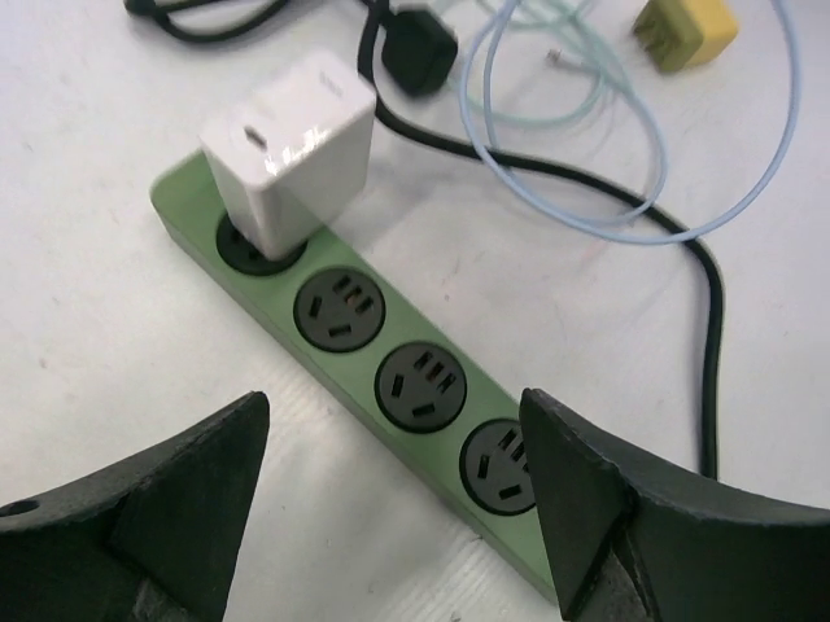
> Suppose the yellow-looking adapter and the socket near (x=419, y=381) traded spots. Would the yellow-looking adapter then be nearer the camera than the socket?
yes
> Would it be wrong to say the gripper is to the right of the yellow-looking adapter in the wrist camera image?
yes
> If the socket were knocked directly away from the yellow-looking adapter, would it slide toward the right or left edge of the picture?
left
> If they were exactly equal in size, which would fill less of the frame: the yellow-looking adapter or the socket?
the yellow-looking adapter
